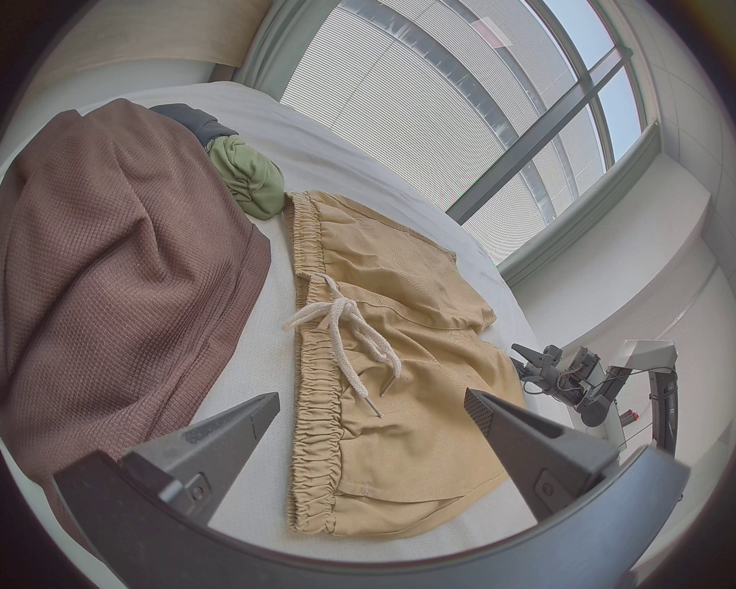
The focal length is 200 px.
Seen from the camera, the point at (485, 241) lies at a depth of 1483 mm.
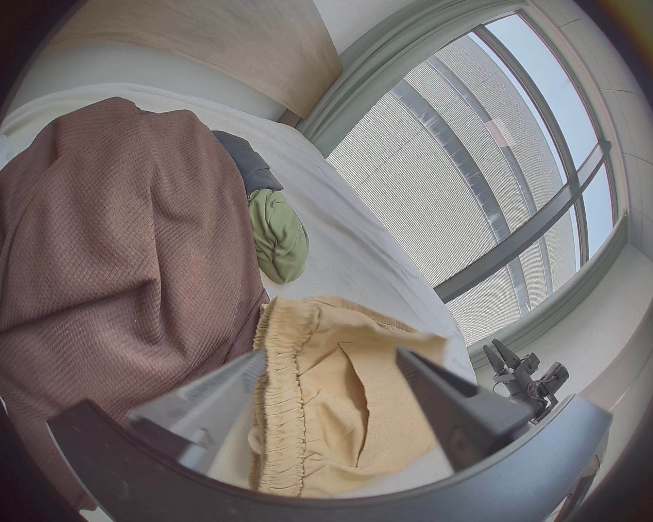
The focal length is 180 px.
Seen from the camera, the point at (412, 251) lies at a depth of 1235 mm.
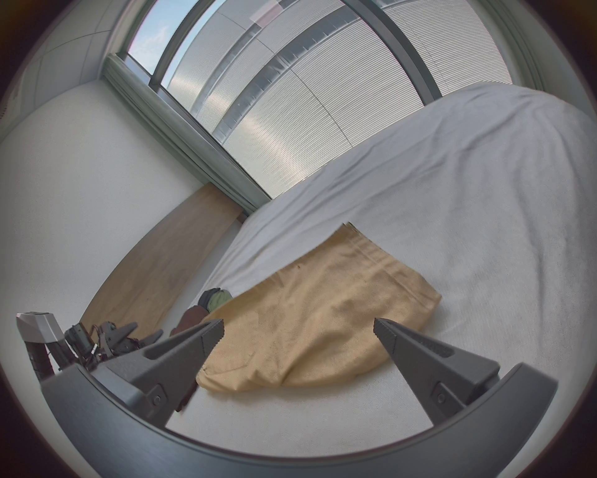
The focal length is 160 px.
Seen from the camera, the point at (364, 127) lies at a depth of 857 mm.
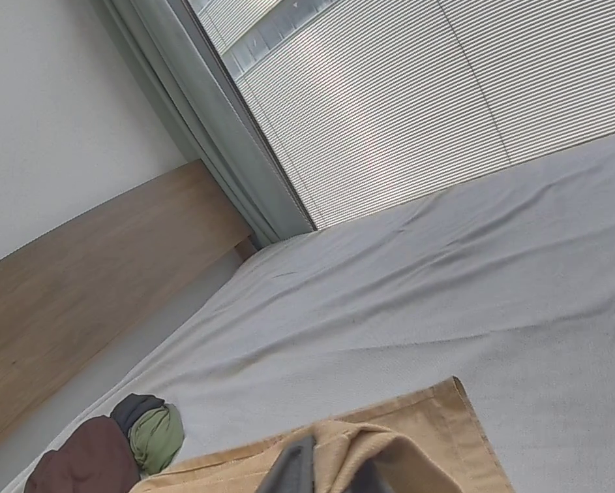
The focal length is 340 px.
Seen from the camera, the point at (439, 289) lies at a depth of 494 mm.
